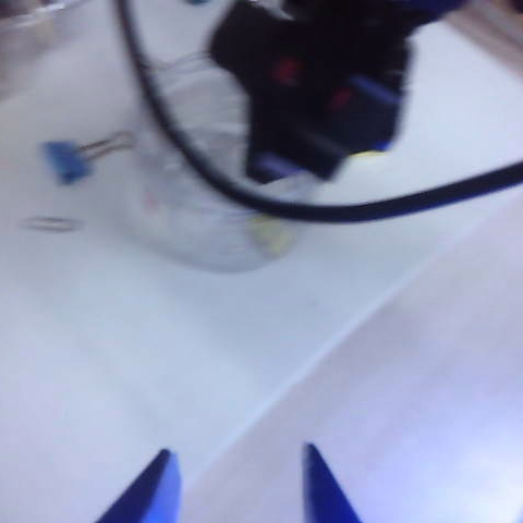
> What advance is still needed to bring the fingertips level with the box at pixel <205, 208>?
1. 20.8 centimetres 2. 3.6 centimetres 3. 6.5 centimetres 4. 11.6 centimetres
1
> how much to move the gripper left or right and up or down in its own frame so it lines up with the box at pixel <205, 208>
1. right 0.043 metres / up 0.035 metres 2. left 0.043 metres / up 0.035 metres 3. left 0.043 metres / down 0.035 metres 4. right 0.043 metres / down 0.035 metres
3
